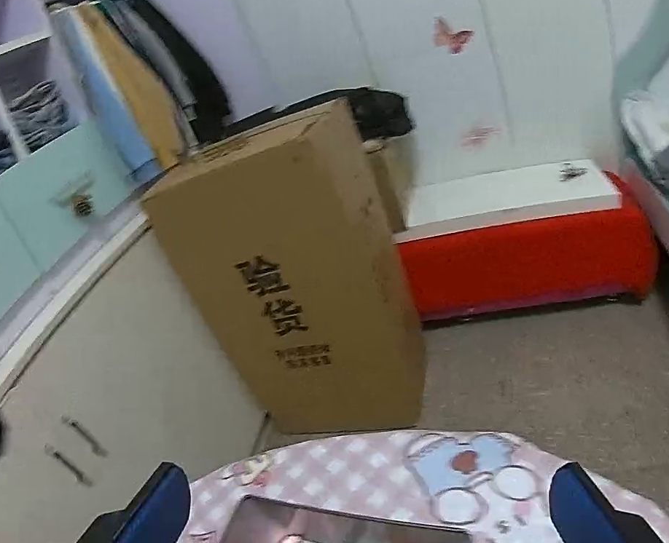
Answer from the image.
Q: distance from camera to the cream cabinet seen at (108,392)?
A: 32 inches
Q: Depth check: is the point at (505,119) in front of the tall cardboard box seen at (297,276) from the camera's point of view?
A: no
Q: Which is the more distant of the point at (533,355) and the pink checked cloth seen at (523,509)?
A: the point at (533,355)
